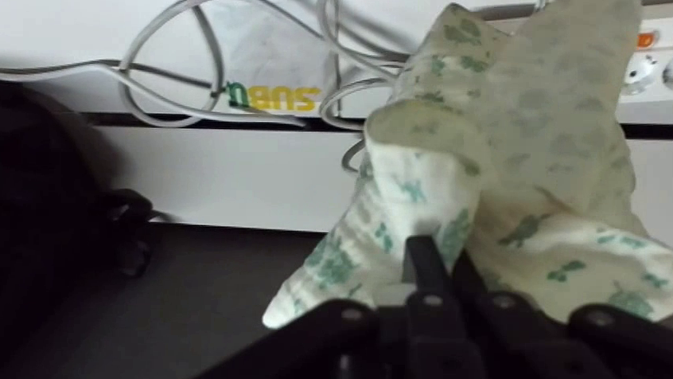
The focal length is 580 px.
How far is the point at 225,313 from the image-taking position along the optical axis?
0.709m

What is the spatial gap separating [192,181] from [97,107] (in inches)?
5.57

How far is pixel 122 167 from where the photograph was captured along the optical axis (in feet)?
2.456

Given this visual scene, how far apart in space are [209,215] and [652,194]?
1.753 feet

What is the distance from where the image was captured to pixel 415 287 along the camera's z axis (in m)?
0.142

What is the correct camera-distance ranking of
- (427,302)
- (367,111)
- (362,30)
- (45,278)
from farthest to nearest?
(45,278) → (367,111) → (362,30) → (427,302)

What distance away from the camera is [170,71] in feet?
2.102

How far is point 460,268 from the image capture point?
0.149 m

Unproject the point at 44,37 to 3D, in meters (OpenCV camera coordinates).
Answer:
(-0.319, -0.165, 0.643)

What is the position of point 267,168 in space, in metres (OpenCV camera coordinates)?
(-0.084, -0.025, 0.708)

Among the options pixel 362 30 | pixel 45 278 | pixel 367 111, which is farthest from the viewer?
pixel 45 278

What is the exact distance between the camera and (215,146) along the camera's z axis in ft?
2.298

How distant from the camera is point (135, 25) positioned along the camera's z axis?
2.011ft

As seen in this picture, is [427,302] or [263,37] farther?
[263,37]

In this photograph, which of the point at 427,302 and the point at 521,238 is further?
the point at 521,238

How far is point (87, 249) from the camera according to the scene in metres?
0.755

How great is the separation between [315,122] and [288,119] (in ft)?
0.099

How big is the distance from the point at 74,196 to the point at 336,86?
36.7 cm

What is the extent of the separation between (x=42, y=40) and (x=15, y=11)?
0.037 metres

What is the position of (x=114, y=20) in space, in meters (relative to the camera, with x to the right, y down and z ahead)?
(-0.231, -0.176, 0.613)

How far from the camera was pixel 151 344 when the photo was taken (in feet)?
2.250

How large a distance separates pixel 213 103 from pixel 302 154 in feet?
0.382

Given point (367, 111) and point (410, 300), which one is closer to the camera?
point (410, 300)
